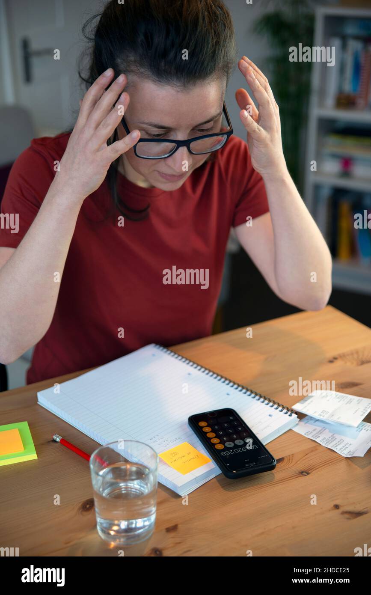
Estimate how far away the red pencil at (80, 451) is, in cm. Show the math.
Opposite edges: (52, 437), (107, 466)
Actual span across the view ≈ 9.1 cm
Span in the image = √((107 - 52)² + (466 - 437)²) = 62 px
Focal length ≈ 630 px
Depth = focal length × actual span / span in the image = 630 × 9.1 / 62 = 92.5 cm
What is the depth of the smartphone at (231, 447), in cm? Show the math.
Opposite edges: (189, 417), (274, 468)
Actual span across the view ≈ 14.4 cm
Span in the image = √((274 - 189)² + (468 - 417)²) = 99 px
Depth = focal length × actual span / span in the image = 630 × 14.4 / 99 = 91.6 cm
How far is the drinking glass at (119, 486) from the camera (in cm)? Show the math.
Opposite edges: (123, 439), (123, 546)
Actual span across the view ≈ 13.1 cm
Span in the image = 546 - 439 = 107 px
Depth = focal length × actual span / span in the image = 630 × 13.1 / 107 = 77.1 cm
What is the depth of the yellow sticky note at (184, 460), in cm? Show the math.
Opposite edges: (158, 456), (211, 462)
Actual span across the view ≈ 7.5 cm
Span in the image = √((211 - 158)² + (462 - 456)²) = 53 px
Depth = focal length × actual span / span in the image = 630 × 7.5 / 53 = 89.2 cm
